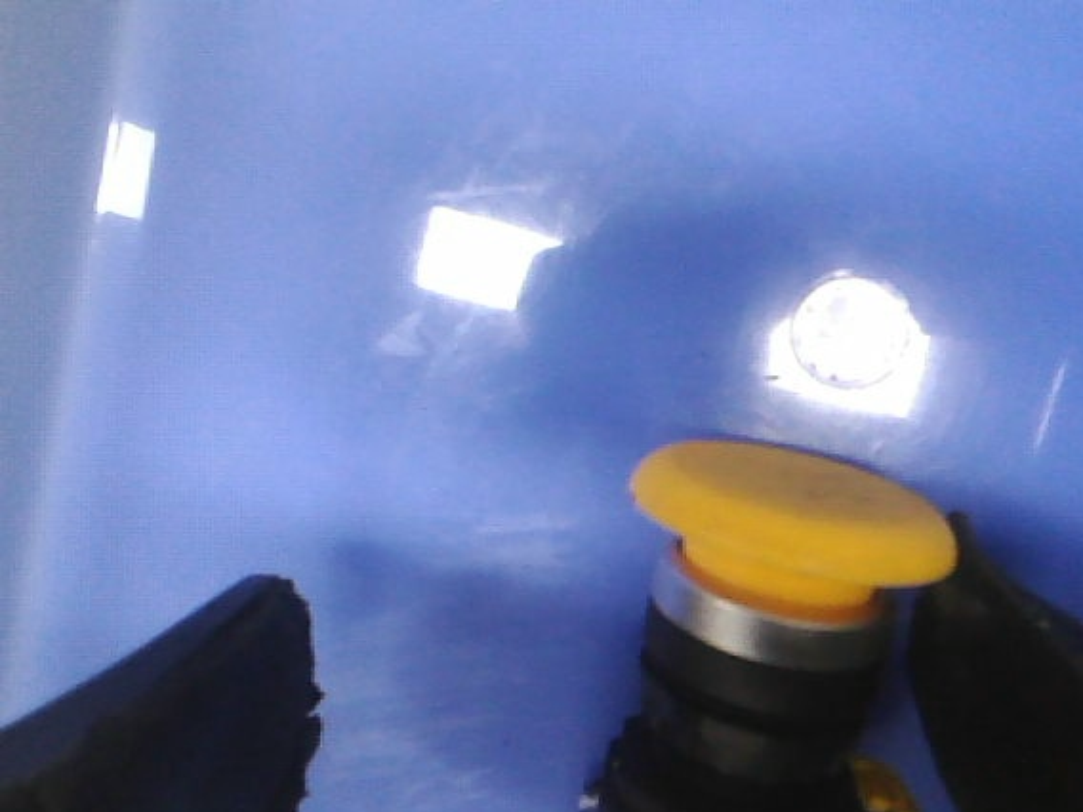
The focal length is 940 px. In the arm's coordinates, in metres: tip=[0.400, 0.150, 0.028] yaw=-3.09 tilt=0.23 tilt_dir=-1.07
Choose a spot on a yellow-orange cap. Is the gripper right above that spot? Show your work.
Yellow-orange cap: pixel (790, 532)
Going straight down, the gripper lands at: (616, 645)
Offset right in the picture ≈ 0.019 m
Offset up in the picture ≈ 0.024 m
Picture right, in the arm's axes = (cos(yaw), sin(yaw)) = (cos(-3.09), sin(-3.09)) = (-0.999, -0.052)
Picture up, in the arm's axes = (-sin(yaw), cos(yaw)) = (0.052, -0.999)
Move = offset right · picture right + offset up · picture up = 0.019 · (-0.999, -0.052) + 0.024 · (0.052, -0.999) = (-0.018, -0.025) m
New position = tip + move = (0.400, 0.150) + (-0.018, -0.025) = (0.382, 0.125) m
Distance to move = √((-0.018)² + (-0.025)²) = 0.031 m
Lined up (within 0.02 m)? 0.031 ≥ 0.02, so no
